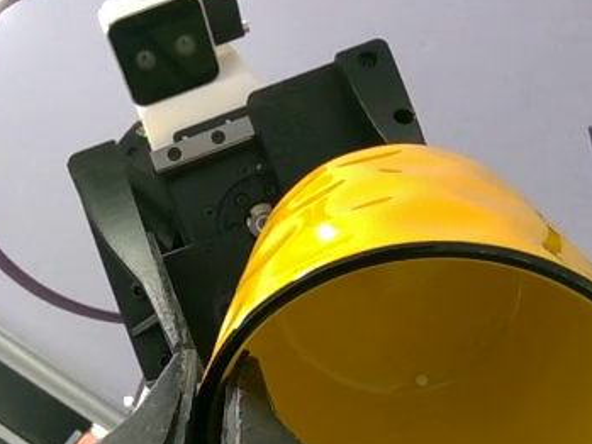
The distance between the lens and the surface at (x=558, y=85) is 713 millimetres.
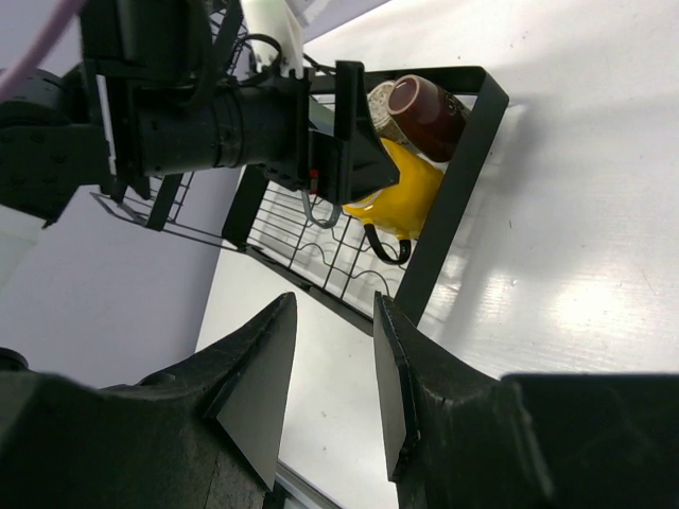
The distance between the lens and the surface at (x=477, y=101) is 396 millimetres.
